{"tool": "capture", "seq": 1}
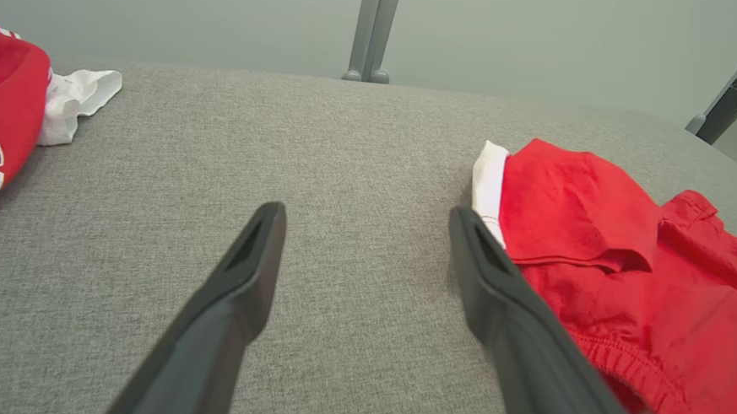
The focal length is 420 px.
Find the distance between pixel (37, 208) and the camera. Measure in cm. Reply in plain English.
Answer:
By my estimate, pixel (37, 208) is 21.4 cm from the camera.
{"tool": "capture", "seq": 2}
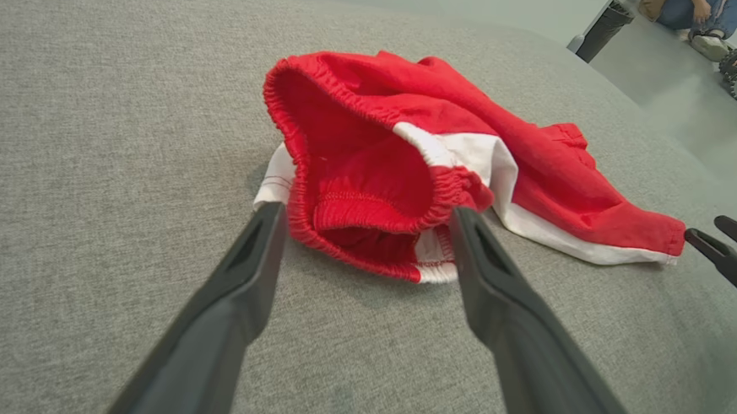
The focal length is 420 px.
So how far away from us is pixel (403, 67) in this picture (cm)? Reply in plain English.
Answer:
From the viewpoint of this photo, pixel (403, 67) is 18.7 cm away.
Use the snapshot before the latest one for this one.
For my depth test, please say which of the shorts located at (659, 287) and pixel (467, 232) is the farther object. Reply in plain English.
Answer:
Of the shorts located at (659, 287) and pixel (467, 232), the more distant from the viewpoint is the shorts located at (659, 287).
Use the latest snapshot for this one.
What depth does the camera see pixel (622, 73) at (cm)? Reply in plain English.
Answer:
Seen from the camera, pixel (622, 73) lies at a depth of 195.0 cm.
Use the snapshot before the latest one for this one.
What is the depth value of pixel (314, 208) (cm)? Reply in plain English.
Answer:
The camera sees pixel (314, 208) at a depth of 26.3 cm.
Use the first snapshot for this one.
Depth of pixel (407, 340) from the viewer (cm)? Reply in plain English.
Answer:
Pixel (407, 340) lies at roughly 21.4 cm from the camera.
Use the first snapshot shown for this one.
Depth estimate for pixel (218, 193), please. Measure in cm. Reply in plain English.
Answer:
Pixel (218, 193) has a depth from the camera of 25.4 cm.
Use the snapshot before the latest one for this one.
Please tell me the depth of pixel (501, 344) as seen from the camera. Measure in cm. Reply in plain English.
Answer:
Relative to the camera, pixel (501, 344) sits at a depth of 7.5 cm.
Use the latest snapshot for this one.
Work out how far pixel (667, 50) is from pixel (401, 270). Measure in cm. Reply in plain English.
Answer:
The distance from pixel (667, 50) to pixel (401, 270) is 313.1 cm.
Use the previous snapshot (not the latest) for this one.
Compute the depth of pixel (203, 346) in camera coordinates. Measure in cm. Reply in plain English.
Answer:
From the lens, pixel (203, 346) is about 6.7 cm away.
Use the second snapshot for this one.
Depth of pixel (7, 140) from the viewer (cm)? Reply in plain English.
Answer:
The estimated depth of pixel (7, 140) from the camera is 16.9 cm.
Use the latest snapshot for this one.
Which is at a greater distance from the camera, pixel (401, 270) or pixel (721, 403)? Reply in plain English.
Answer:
Of pixel (401, 270) and pixel (721, 403), the more distant from the viewpoint is pixel (721, 403).
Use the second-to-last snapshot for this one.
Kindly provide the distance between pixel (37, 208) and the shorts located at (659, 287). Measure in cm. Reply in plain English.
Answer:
Pixel (37, 208) and the shorts located at (659, 287) are 34.3 cm apart.
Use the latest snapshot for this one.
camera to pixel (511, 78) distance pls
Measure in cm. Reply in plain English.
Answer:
Pixel (511, 78) appears at a camera distance of 41.0 cm.
